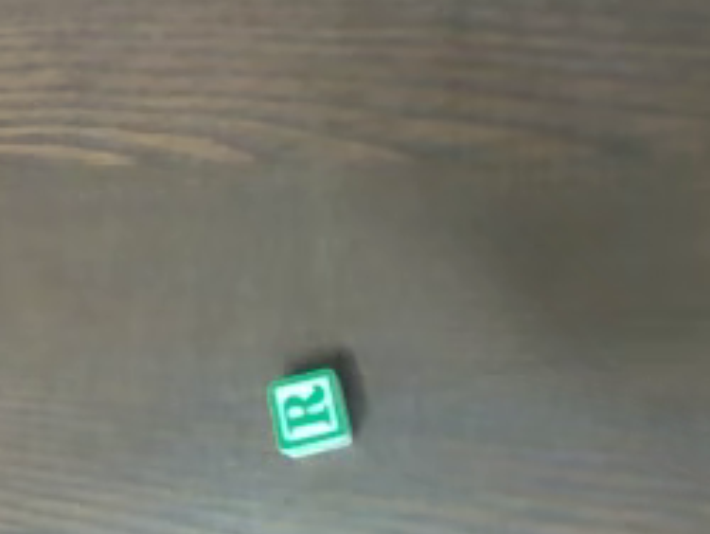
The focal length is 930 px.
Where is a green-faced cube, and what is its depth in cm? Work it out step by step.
Location: (308, 410)
Endpoints: (301, 377), (317, 451)
Span in the image = √((317 − 301)² + (451 − 377)²) = 76 px
Physical span ≈ 3.2 cm
Distance = focal length × physical span / span in the image = 930 × 3.2 / 76 = 39.2 cm
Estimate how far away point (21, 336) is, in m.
0.450
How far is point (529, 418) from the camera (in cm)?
39.9
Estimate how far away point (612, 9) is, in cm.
43.2
